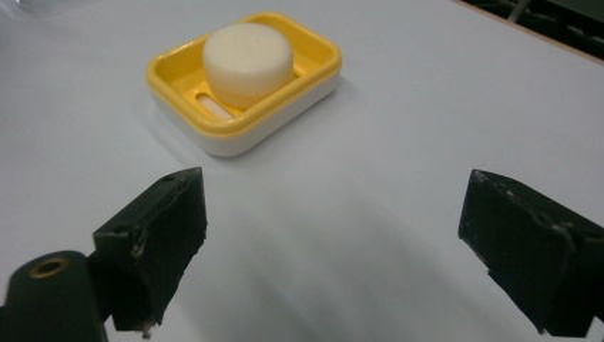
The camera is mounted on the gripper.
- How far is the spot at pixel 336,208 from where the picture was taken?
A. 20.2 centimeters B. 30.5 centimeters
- A
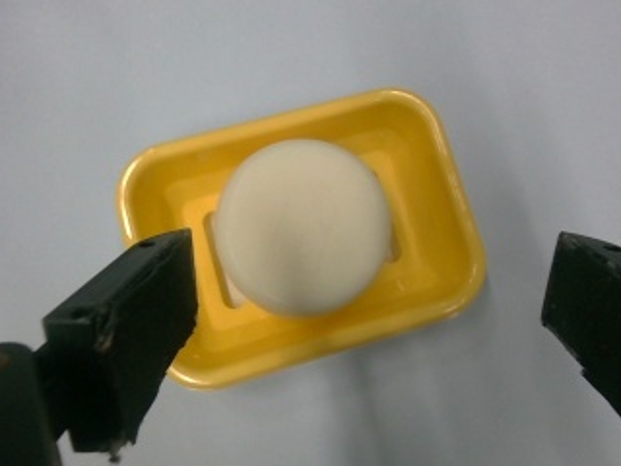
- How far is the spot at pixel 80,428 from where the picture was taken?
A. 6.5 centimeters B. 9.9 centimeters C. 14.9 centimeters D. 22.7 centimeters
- A
